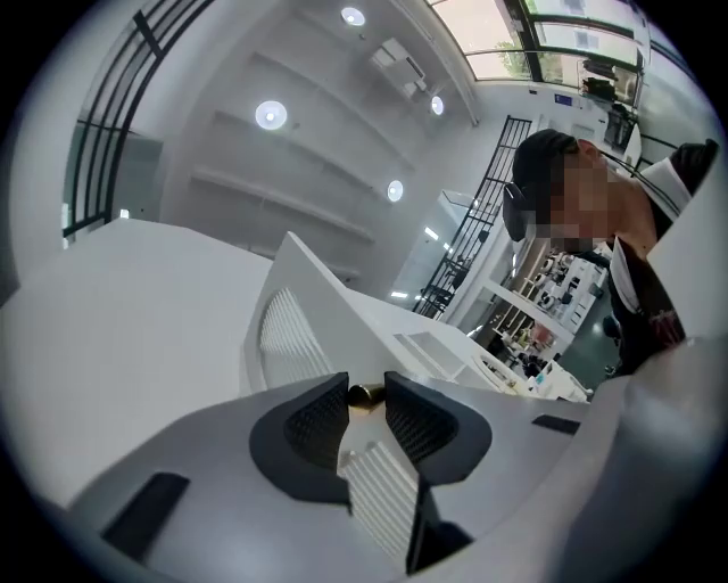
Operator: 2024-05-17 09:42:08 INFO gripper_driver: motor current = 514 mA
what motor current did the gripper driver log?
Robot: The gripper driver logged a motor current of 514 mA.
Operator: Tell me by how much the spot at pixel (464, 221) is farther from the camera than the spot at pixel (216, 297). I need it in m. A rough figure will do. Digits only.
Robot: 3.5
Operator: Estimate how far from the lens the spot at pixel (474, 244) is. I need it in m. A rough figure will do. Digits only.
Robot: 4.2
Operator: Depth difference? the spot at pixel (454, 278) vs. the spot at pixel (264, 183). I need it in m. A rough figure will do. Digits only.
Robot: 1.4
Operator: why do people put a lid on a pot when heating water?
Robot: A lid traps heat and steam, so the water boils faster.
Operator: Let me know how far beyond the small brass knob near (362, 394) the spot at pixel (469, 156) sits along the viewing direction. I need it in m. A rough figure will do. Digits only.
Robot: 3.7
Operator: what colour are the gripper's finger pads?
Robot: The finger pads are black.
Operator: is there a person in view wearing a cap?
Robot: Yes, someone on the right has a cap on.
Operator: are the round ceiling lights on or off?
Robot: Switched on
